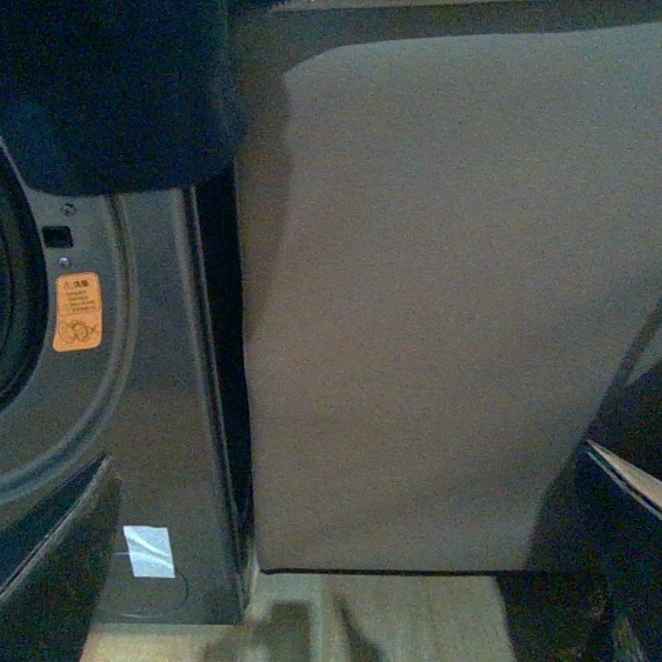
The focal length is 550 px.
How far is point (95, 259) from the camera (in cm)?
38.0
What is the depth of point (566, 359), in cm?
41.5
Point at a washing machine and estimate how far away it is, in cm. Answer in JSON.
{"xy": [33, 330], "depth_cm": 41.8}
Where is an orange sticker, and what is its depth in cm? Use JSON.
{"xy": [79, 295], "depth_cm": 39.6}
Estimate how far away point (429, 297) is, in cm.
39.8
